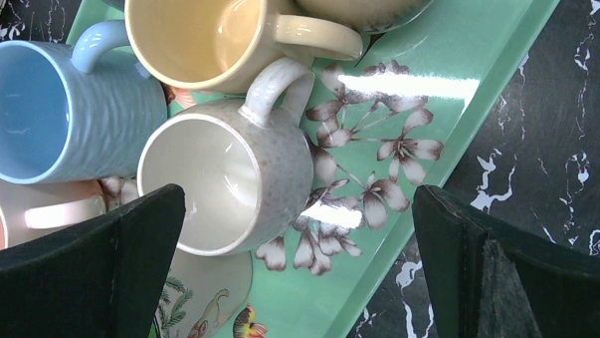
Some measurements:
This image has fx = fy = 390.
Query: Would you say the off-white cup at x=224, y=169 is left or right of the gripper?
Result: left
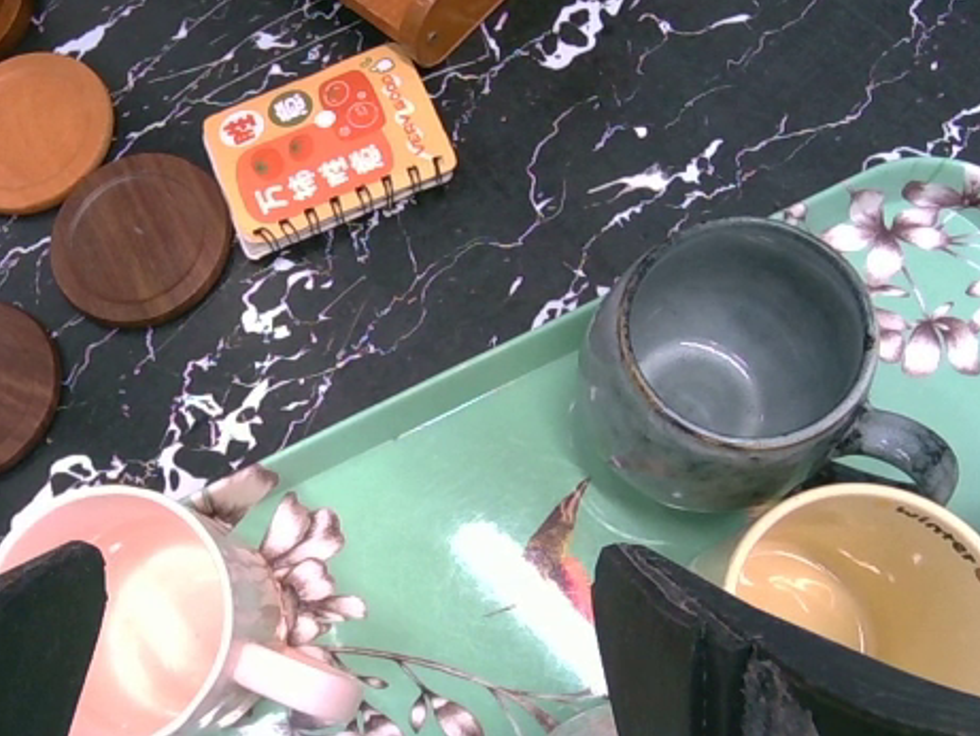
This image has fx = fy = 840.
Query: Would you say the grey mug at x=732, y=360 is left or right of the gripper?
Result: right
